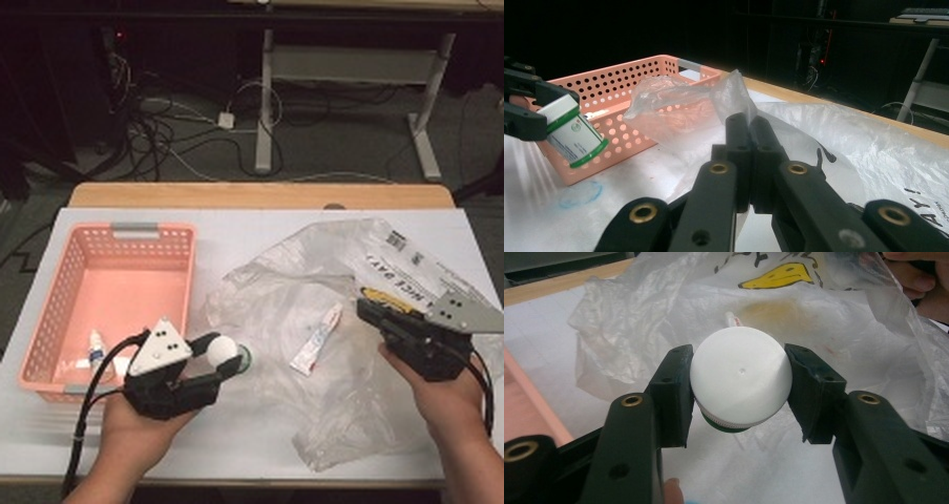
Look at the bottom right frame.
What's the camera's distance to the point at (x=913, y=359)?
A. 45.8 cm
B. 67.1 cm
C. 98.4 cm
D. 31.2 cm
D.
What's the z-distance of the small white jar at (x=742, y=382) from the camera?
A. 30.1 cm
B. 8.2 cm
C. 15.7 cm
B.
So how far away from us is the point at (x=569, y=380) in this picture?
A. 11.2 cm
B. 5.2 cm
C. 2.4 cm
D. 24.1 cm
D.
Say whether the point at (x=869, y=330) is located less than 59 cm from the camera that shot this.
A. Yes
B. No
A.
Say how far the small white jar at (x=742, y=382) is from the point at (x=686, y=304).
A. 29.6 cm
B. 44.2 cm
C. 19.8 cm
A.
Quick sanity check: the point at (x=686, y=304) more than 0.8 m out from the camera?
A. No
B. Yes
A.
